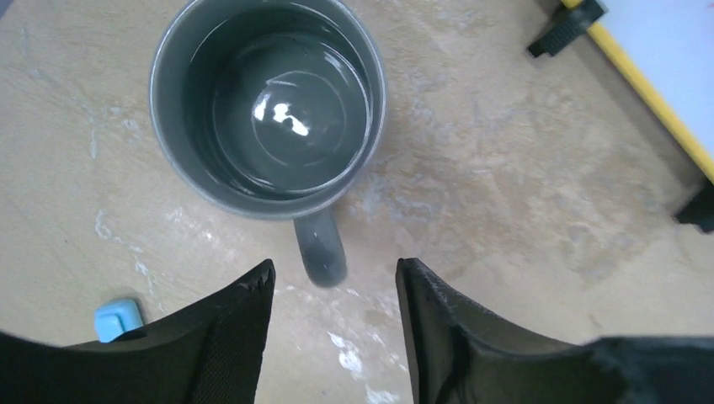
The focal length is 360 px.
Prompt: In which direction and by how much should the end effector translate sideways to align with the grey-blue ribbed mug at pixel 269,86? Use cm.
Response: Just about 4.6 cm to the left.

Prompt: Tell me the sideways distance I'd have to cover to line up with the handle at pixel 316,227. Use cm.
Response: Looks like 1.2 cm to the left.

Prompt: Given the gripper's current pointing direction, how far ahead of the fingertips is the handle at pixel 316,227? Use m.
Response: Around 0.015 m forward.

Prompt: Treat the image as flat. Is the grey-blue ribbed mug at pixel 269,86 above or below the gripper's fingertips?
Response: In the image, the grey-blue ribbed mug at pixel 269,86 is above the gripper's fingertips.

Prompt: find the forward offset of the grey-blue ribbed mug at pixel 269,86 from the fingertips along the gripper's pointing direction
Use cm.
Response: Roughly 11.0 cm ahead of the tips.

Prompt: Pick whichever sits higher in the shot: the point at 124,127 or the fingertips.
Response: In the shot, the point at 124,127 appears higher than the fingertips.

